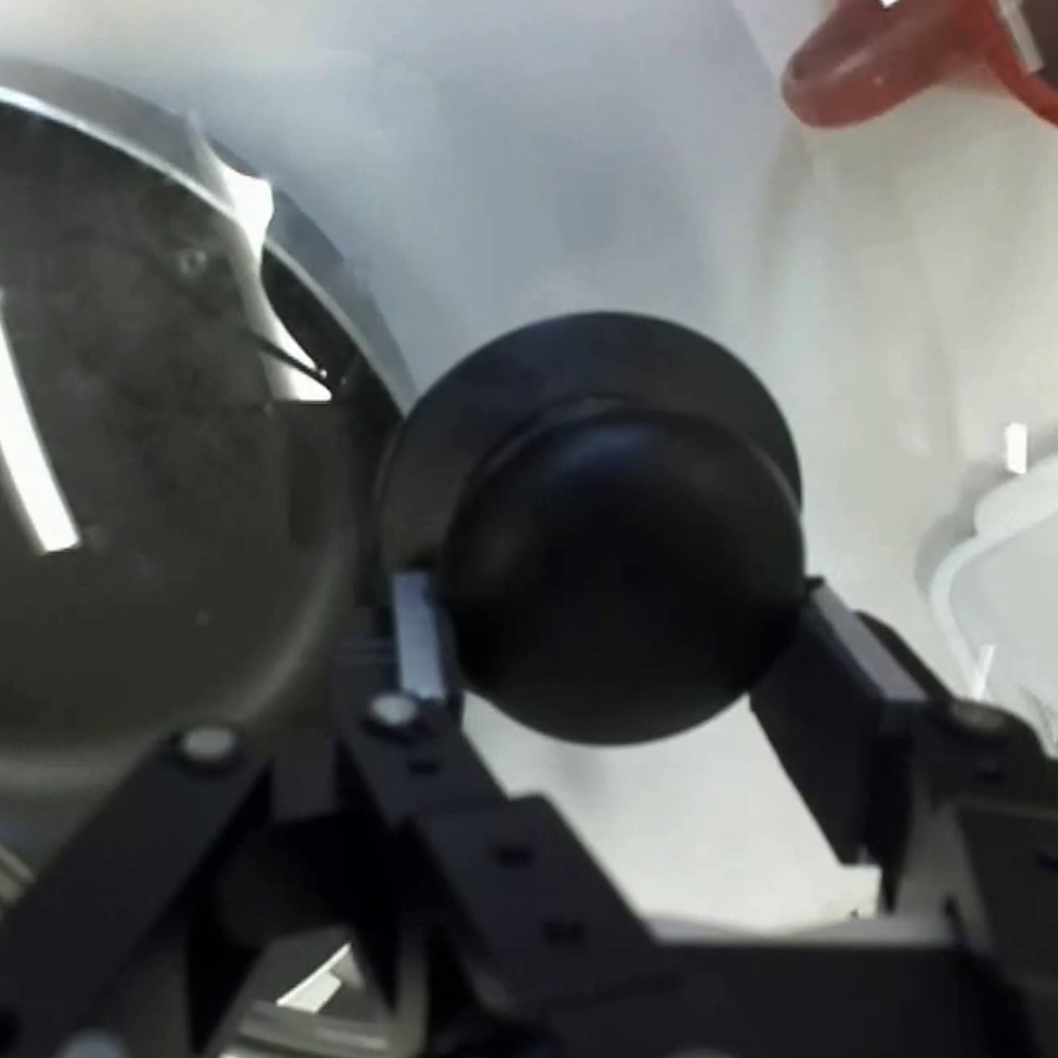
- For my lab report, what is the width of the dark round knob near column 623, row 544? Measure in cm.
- 4.3 centimetres.
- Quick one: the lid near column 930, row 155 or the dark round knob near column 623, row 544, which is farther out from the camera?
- The lid.
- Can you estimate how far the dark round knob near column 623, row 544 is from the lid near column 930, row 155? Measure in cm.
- 23.4 centimetres.
